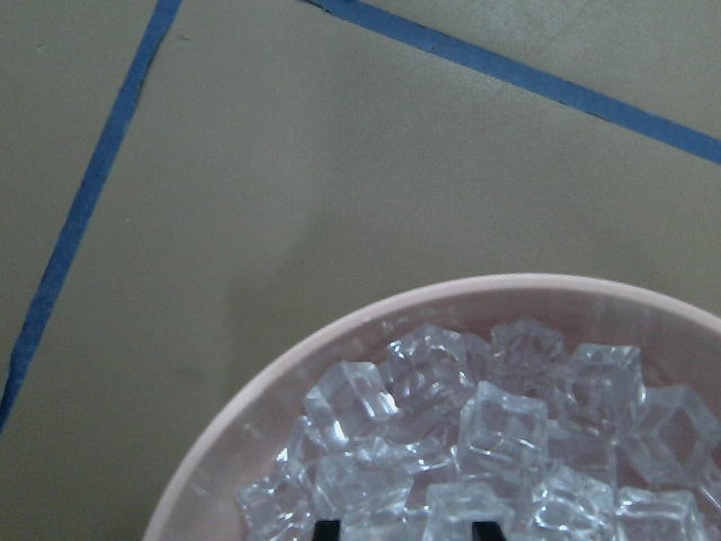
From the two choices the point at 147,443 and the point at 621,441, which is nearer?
the point at 621,441

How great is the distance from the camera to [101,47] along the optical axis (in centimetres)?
22.8

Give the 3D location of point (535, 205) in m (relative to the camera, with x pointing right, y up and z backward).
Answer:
(0.075, 0.027, -0.224)

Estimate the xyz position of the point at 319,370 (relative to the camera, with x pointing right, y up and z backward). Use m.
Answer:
(-0.014, -0.033, -0.169)

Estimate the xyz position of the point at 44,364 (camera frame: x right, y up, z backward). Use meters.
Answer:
(-0.137, -0.041, -0.224)

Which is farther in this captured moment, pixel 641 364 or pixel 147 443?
pixel 147 443

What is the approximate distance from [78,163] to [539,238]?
20.2 centimetres

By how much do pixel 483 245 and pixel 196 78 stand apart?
0.144 m

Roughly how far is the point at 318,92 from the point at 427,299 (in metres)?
0.134

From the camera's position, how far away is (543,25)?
22.6cm

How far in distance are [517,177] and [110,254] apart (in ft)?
0.586

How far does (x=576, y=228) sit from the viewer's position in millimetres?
224

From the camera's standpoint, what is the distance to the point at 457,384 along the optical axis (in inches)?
6.87

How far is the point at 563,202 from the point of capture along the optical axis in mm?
224

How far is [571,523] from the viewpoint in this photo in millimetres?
164

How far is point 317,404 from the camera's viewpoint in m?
0.176

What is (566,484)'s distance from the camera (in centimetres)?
16.7

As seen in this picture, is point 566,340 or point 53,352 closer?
point 566,340

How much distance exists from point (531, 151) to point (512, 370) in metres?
0.102

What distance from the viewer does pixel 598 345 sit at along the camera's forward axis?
0.544ft

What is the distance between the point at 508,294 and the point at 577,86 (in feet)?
0.444
